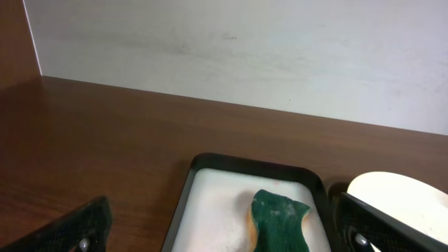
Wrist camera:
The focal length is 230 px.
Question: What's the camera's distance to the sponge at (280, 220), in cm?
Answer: 26.3 cm

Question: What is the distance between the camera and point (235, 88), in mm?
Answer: 617 mm

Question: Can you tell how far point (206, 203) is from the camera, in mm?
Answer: 301 mm

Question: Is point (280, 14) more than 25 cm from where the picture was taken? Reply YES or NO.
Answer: YES

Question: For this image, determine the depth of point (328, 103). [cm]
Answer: 61.3 cm

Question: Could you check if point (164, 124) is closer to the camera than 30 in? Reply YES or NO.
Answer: YES

